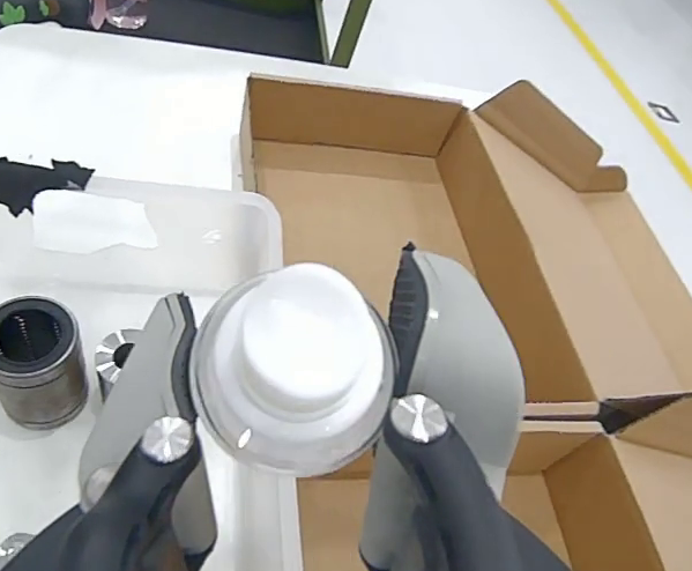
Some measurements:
Along the camera's viewing axis, the spot at (x=179, y=457) is 8.4 centimeters out.
Of the spot at (x=661, y=237) and the spot at (x=575, y=59), the more distant from the viewpoint is the spot at (x=575, y=59).
Out of the spot at (x=562, y=365) and the spot at (x=656, y=341), closest to the camera is the spot at (x=562, y=365).
